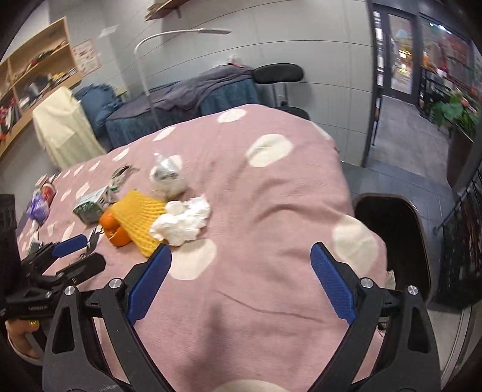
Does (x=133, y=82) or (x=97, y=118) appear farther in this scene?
(x=133, y=82)

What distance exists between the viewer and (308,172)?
8.75 inches

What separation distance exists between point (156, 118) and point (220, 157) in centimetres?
65.0

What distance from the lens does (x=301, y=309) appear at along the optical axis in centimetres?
11.7

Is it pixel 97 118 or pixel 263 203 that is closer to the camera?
pixel 263 203

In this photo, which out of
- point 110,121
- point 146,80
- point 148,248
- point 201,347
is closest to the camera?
point 201,347

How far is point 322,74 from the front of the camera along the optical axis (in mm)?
892

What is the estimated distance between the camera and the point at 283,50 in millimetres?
903

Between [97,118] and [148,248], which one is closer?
[148,248]

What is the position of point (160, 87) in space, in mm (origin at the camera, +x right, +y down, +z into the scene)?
(-894, -1185, 1646)

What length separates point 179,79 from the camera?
1.545 m

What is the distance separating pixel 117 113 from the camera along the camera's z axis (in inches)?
60.48

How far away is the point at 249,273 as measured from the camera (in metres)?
0.158

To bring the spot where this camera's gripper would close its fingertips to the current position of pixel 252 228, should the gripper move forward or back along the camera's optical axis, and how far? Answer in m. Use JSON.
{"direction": "forward", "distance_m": 0.080}

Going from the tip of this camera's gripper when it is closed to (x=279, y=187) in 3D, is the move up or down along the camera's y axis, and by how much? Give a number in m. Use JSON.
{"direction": "up", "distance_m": 0.047}

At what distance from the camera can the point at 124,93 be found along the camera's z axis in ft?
6.863

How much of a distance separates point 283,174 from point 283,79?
1034 mm

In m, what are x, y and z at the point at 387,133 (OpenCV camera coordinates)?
(1.808, -0.773, 1.687)

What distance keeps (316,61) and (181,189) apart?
1.134 meters

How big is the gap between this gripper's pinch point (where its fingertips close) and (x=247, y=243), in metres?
0.071

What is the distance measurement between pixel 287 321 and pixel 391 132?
2.635m

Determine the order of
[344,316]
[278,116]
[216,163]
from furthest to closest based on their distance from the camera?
[278,116]
[216,163]
[344,316]

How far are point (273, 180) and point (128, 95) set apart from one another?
10.285 feet

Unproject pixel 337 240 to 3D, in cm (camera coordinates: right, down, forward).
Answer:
(8.7, 4.1, 15.1)

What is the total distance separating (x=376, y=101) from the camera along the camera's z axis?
2.640 feet

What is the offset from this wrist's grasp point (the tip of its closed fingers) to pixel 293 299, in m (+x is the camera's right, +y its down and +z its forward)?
(0.038, 0.044, -0.006)
